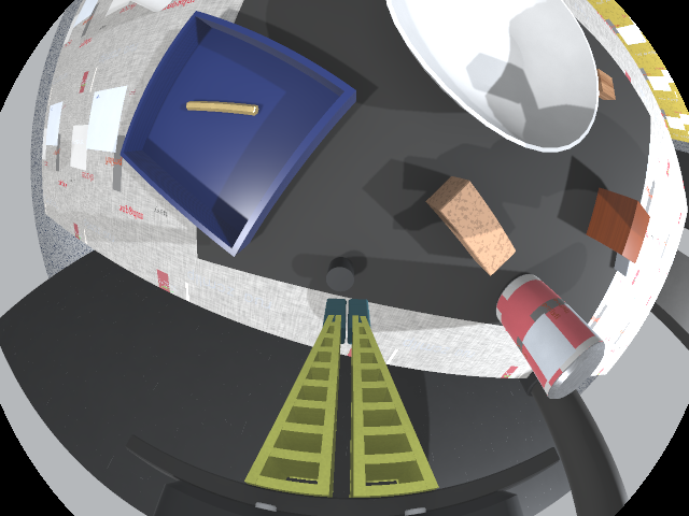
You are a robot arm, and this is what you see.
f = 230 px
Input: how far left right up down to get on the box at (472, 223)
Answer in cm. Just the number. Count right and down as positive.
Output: (8.8, -3.9)
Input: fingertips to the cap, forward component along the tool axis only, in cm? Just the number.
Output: 5.9
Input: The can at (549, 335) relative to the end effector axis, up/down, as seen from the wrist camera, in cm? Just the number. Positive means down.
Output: 3.4
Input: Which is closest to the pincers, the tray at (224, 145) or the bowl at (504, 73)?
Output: tray
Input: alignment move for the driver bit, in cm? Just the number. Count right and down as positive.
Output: (-10.0, -13.0)
